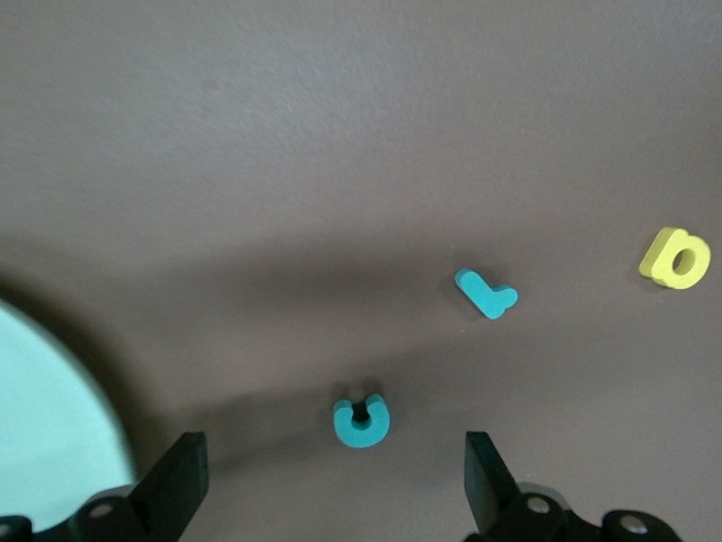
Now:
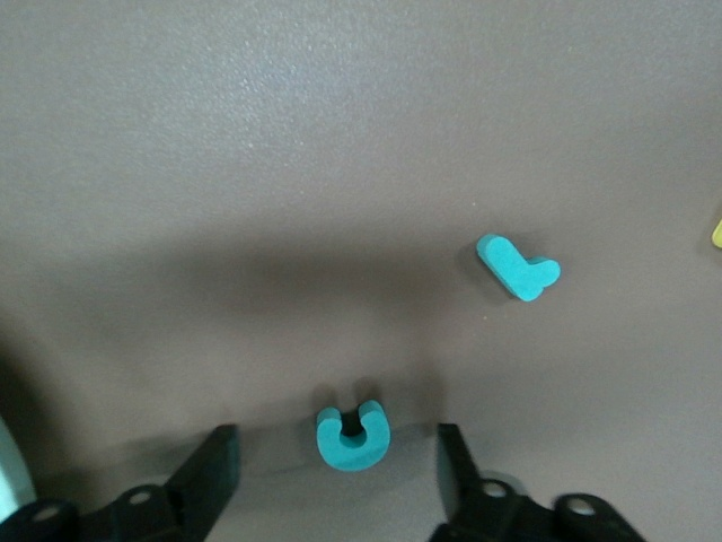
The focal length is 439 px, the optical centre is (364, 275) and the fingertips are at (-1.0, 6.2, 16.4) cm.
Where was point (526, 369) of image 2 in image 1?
[495, 370]
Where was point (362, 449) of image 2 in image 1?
[368, 431]
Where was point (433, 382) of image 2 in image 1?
[423, 380]
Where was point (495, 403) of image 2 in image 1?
[472, 396]
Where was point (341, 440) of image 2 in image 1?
[352, 424]
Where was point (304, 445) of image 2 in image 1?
[323, 426]
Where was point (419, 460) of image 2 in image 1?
[413, 440]
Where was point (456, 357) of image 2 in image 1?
[440, 361]
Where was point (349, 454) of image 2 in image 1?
[358, 435]
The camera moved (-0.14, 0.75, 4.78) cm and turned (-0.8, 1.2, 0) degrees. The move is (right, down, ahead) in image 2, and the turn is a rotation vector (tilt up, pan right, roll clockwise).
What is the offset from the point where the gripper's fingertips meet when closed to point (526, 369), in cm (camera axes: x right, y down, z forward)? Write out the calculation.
Same point in image 1: (495, 370)
Lens distortion: small
With the camera's turn undone = (495, 370) rotated by (0.8, -1.2, 0) degrees = (485, 363)
Shift in x = 485 - 526 = -41 px
Pixels from centre = 485 - 364 = 121 px
Depth = (focal length · move right - pixels from centre · move ahead) / shift = (439 · (-0.14) - 121 · 4.78) / (-41) = (-61.46 - 578.38) / (-41) = -639.84 / (-41) = 15.6 cm
Right of the camera = (x - centre x) · depth / focal length = (526 - 364) · 15.6 / 439 = 5.8 cm
Down from the camera = (y - centre y) · depth / focal length = (369 - 275) · 15.6 / 439 = 3.3 cm
From the fingertips = (right, down, depth) - fingertips = (5.8, 3.3, 15.6) - (-1.0, 6.2, 16.4) = (6.8, -2.9, -0.8) cm
Is that point where the fingertips would close? no
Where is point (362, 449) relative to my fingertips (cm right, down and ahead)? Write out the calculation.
Same point in image 1: (368, 431)
Lens distortion: small
With the camera's turn undone = (368, 431) rotated by (0.8, -1.2, 0) degrees = (359, 424)
Shift in y = 424 - 449 = -25 px
Pixels from centre = 424 - 275 = 149 px
Depth = (focal length · move down - pixels from centre · move ahead) / shift = (439 · 0.75 - 149 · 4.78) / (-25) = (329.25 - 712.22) / (-25) = -382.97 / (-25) = 15.3 cm
Right of the camera = (x - centre x) · depth / focal length = (362 - 364) · 15.3 / 439 = -0.1 cm
Down from the camera = (y - centre y) · depth / focal length = (449 - 275) · 15.3 / 439 = 6.1 cm
From the fingertips = (right, down, depth) - fingertips = (-0.1, 6.1, 15.3) - (-1.0, 6.2, 16.4) = (0.9, -0.1, -1.1) cm
Is that point where the fingertips would close? yes
